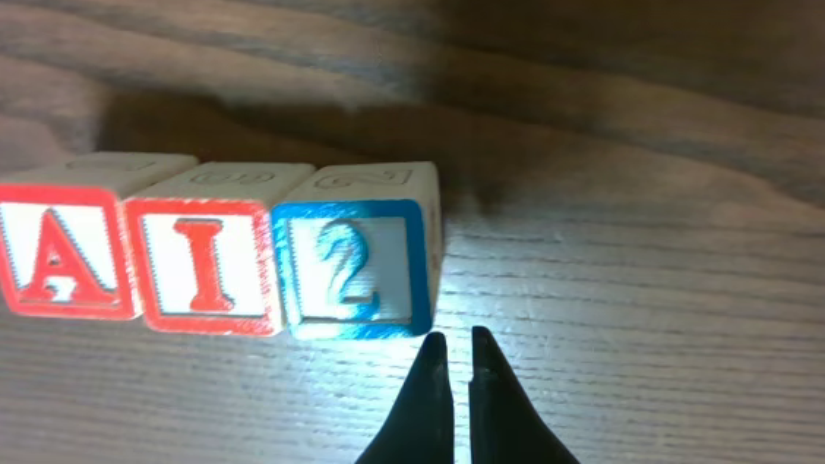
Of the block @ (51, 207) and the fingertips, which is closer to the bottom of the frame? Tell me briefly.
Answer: The fingertips are closer to the bottom edge than the block @ (51, 207).
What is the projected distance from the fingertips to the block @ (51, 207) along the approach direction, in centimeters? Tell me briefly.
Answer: Looking down the gripper's axis, the fingertips are behind the block @ (51, 207) by 1.2 cm.
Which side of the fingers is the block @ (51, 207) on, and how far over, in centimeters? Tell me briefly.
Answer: Relative to the jaws, the side-to-side position of the block @ (51, 207) is 7.8 cm left.
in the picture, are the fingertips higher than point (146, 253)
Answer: No.
